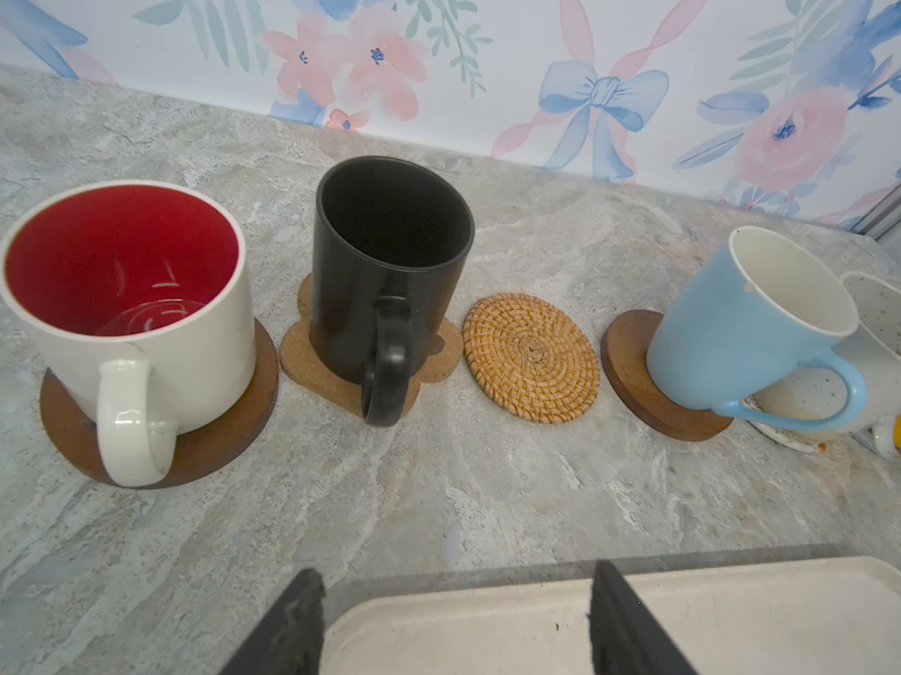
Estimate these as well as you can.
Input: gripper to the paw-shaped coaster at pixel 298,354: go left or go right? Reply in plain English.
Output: The paw-shaped coaster at pixel 298,354 lies to the gripper's left.
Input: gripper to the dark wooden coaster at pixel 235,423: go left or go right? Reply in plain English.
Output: The dark wooden coaster at pixel 235,423 lies to the gripper's left.
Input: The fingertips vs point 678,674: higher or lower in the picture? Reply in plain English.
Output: The fingertips are higher in the picture.
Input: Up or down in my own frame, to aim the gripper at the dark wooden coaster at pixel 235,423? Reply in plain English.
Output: In gripper coordinates, pointing straight at the dark wooden coaster at pixel 235,423 requires the gripper to move down.
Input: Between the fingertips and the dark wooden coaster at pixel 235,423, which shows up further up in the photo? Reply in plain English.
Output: The dark wooden coaster at pixel 235,423 is further up in the photo.
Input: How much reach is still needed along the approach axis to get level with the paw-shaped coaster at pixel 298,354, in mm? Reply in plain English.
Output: The forward offset of the paw-shaped coaster at pixel 298,354 from the gripper's fingertips along the approach axis is 178 mm.
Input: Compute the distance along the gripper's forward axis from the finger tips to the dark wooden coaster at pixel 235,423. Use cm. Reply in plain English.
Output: Ignoring sideways offset, the dark wooden coaster at pixel 235,423 is ahead of the fingertips along the gripper's axis by 12.9 cm.
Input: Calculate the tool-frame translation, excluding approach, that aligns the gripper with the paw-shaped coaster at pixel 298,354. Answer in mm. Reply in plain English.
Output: To line the gripper up with the paw-shaped coaster at pixel 298,354 in its own frame, it should move 89 mm left and 44 mm down.
